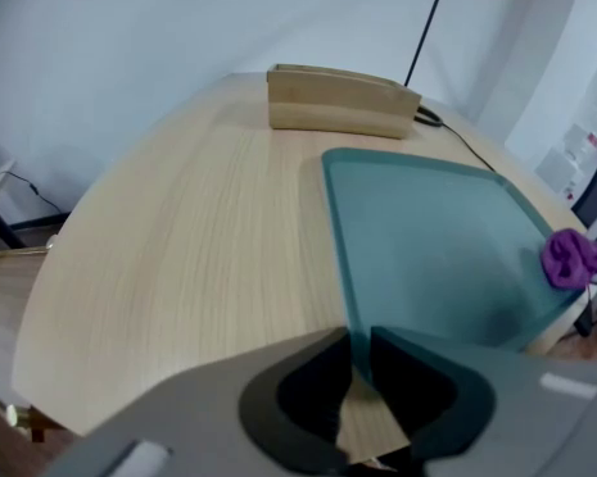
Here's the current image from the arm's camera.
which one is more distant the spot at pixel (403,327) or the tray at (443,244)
the tray at (443,244)
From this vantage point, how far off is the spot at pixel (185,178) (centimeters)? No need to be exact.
19 cm
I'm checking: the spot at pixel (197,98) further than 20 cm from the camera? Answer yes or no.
yes
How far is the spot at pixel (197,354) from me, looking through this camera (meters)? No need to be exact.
0.09 m
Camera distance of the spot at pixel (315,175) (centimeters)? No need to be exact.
19 cm
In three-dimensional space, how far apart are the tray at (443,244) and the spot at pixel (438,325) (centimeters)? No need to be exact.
7 cm
